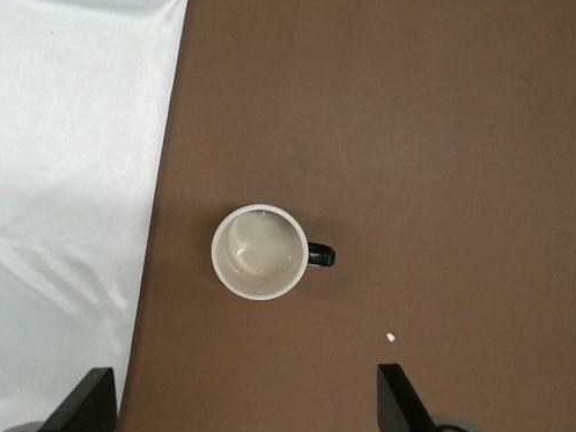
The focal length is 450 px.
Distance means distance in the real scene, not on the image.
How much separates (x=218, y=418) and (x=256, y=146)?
0.328 metres

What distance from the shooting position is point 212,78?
0.504 metres

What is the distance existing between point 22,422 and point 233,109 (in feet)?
1.502

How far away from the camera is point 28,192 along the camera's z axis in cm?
51.5

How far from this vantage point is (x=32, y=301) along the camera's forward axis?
52.6 centimetres

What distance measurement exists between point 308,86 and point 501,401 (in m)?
0.433

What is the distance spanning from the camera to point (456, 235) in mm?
518

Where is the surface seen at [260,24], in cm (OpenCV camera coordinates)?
(-3.1, -21.5, 49.9)

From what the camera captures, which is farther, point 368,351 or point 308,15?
point 368,351

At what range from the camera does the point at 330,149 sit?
511 mm

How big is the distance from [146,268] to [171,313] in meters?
0.061

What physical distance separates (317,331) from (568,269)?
299mm

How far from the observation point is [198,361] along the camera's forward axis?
532mm

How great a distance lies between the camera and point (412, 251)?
52.0 centimetres

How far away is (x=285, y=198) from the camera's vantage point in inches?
20.30

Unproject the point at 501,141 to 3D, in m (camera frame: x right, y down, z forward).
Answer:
(0.242, -0.084, 0.509)

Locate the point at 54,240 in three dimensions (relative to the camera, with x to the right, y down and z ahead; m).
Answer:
(-0.276, 0.029, 0.520)

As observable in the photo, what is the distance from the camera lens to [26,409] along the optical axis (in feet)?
1.763

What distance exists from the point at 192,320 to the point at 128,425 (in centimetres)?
15.4
